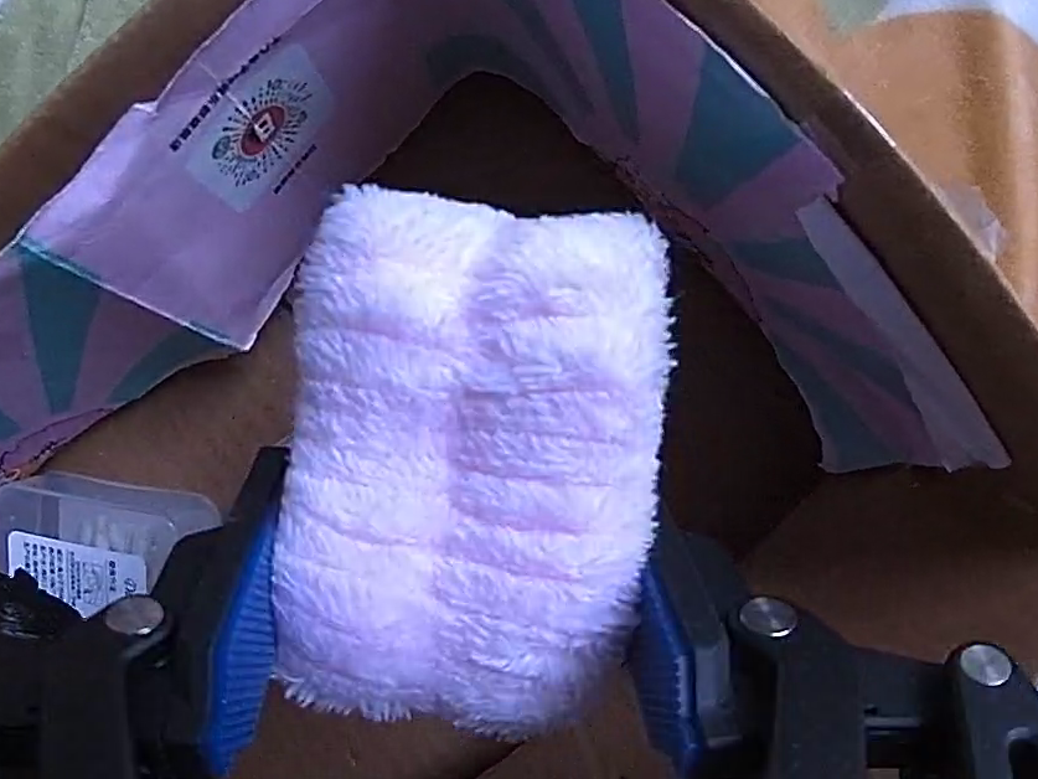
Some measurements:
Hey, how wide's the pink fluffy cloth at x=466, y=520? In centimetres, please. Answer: 4.8
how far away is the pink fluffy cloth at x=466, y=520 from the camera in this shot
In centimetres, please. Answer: 9.2
